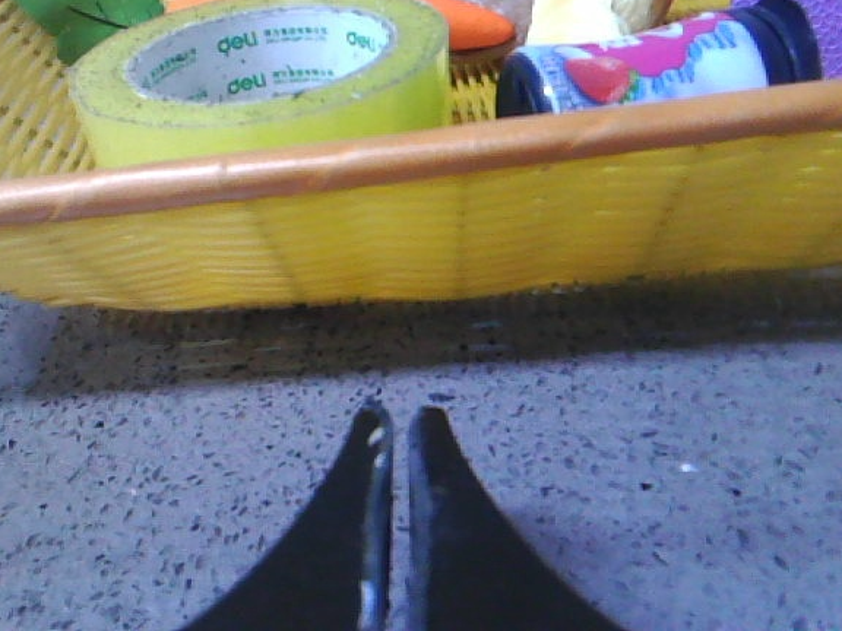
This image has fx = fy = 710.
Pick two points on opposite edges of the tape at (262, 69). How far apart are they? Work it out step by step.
Physical size ≈ 10.3 cm
Edge pixels: (72, 94), (448, 48)
Size in the image = √((448 − 72)² + (94 − 48)²) = 379 px
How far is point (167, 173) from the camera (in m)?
0.137
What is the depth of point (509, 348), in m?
0.186
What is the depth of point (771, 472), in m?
0.151
